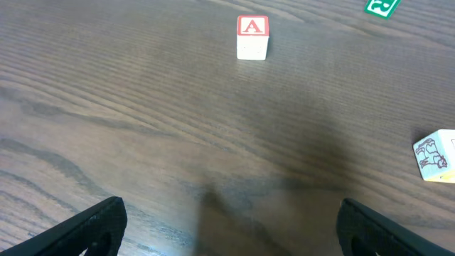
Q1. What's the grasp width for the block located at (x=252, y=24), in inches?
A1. Maybe 1.1 inches.

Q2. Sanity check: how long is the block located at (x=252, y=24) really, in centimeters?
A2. It measures roughly 4.1 centimeters.

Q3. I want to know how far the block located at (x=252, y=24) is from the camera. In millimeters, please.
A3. Its depth is about 222 millimeters.

